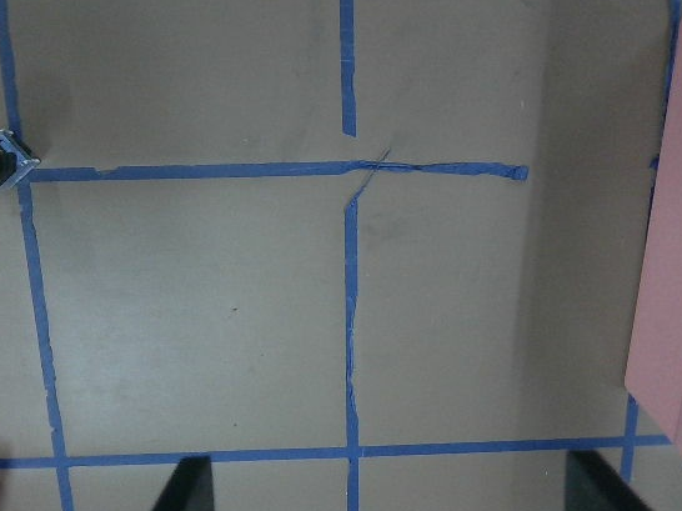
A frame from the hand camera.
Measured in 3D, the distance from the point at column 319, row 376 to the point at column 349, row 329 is 0.047 m.
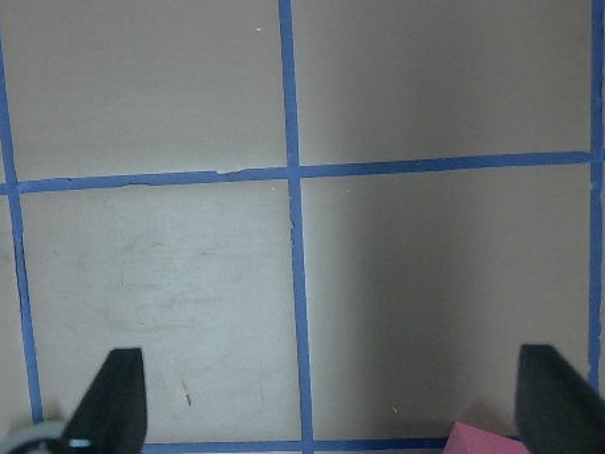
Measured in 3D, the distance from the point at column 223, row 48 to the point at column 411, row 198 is 0.193 m.
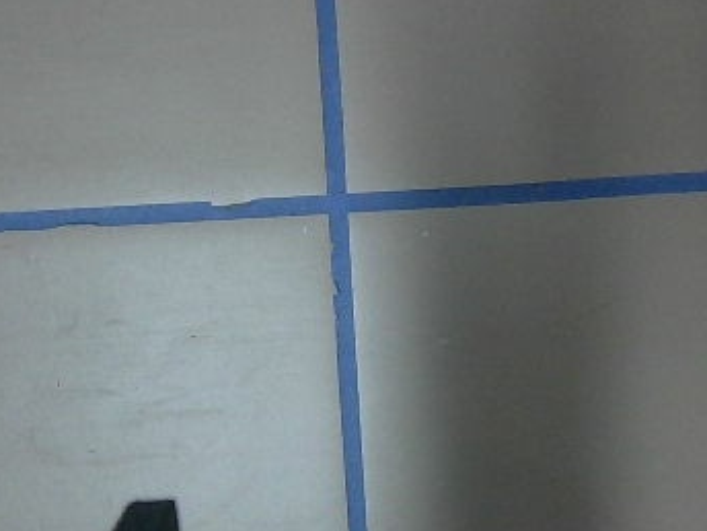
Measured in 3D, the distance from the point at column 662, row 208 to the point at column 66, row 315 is 0.306 m.
